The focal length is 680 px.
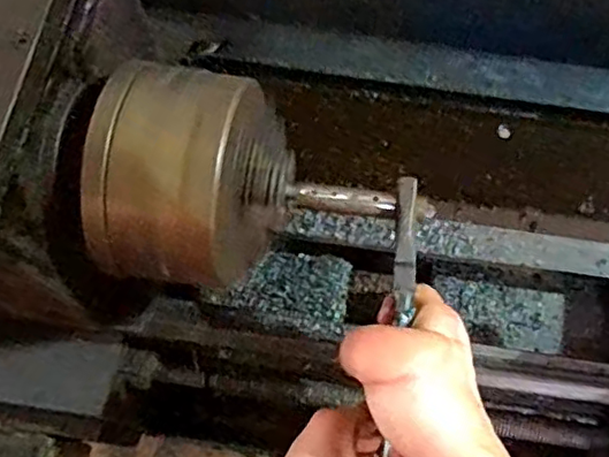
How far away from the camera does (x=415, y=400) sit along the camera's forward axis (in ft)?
1.076

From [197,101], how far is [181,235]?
7.0cm

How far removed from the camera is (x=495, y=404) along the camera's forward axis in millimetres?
503

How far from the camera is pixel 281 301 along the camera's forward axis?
547 mm

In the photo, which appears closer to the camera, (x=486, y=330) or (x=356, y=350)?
(x=356, y=350)

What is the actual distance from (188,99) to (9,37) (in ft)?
0.288

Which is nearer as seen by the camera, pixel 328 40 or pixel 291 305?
pixel 291 305

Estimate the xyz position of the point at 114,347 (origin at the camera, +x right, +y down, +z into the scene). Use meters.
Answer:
(-0.140, 0.089, 0.515)

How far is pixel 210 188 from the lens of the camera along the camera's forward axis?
1.137ft

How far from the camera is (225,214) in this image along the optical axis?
35.3cm

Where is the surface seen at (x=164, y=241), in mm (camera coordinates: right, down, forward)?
(-72, 7, 357)

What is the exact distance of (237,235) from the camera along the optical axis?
1.203 feet

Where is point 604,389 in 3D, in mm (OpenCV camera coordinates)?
(215, 115, 467)

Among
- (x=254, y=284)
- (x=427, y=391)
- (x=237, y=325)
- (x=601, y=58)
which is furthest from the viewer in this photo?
(x=601, y=58)

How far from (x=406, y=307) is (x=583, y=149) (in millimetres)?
481

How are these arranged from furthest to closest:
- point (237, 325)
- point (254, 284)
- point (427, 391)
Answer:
point (254, 284), point (237, 325), point (427, 391)

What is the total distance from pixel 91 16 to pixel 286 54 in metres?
0.410

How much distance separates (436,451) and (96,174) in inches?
8.59

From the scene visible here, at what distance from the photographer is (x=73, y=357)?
519 mm

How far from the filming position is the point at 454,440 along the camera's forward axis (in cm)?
32.1

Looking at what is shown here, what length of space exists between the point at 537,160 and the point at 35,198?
0.563m

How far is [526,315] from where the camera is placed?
53.2 cm

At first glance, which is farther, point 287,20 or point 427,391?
point 287,20
